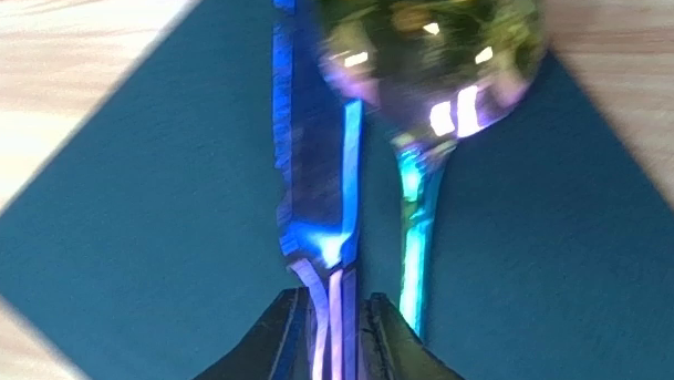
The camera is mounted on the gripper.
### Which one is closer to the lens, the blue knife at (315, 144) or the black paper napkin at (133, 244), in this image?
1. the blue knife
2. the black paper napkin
1

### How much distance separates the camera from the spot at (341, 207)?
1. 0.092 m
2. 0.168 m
2

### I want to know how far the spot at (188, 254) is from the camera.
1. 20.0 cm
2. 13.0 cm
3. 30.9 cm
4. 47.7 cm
1

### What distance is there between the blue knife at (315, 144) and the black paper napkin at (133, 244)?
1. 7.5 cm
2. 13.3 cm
1

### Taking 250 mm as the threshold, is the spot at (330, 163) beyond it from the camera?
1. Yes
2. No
2

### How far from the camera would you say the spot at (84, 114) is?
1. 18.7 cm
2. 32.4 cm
1

